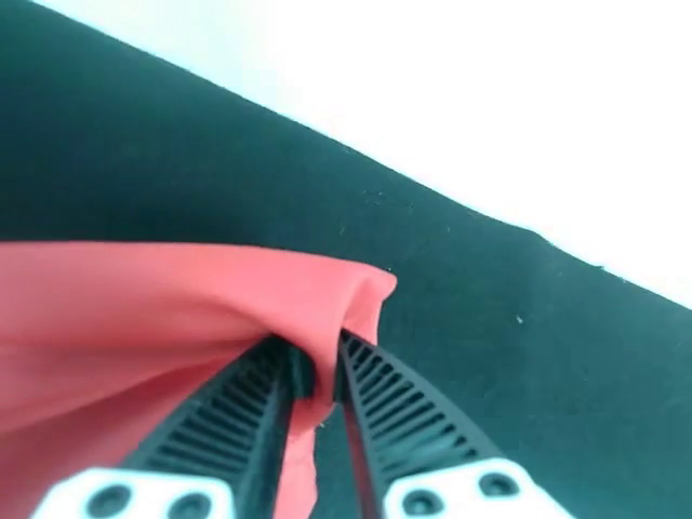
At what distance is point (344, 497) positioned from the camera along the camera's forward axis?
0.171 metres

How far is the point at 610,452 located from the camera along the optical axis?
0.224 metres

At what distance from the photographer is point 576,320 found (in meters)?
0.254

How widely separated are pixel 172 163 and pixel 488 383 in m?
0.171

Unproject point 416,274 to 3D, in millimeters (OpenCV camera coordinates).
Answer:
(28, 7, 232)

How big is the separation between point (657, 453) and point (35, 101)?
322 millimetres

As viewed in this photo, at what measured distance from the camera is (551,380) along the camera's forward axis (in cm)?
23.2

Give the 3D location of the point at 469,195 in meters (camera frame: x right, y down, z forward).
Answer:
(0.062, -0.036, 0.273)

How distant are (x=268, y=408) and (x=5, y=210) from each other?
150 mm

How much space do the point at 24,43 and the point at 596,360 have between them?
306mm

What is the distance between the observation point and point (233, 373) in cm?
10.4

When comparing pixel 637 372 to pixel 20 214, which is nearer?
pixel 20 214

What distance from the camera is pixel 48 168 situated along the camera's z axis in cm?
19.5

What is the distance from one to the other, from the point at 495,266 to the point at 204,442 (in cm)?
19.5

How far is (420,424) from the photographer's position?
0.092 metres

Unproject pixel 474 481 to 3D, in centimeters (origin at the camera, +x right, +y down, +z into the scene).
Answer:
(1.8, 3.4, 7.5)

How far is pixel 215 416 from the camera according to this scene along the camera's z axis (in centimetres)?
9.1

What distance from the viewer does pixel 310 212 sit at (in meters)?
0.228

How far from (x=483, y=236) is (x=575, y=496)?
126 millimetres
